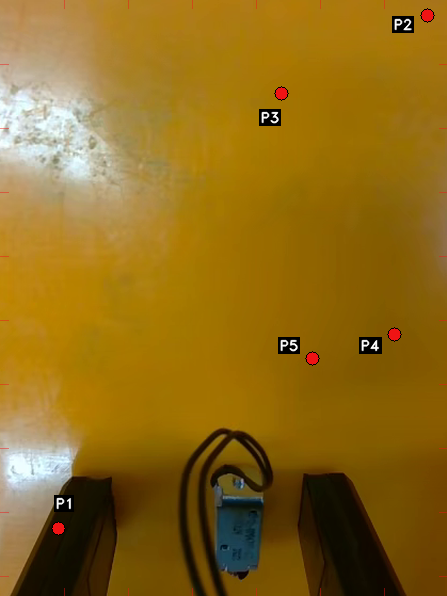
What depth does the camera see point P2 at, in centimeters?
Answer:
7.8cm.
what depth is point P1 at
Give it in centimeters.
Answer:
8.2cm.
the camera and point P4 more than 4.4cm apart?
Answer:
Yes.
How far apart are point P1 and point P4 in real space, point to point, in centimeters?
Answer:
8.1cm.
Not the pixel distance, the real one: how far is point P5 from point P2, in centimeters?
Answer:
7.2cm.
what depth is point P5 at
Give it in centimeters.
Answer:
9.5cm.
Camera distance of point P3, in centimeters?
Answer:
8.0cm.
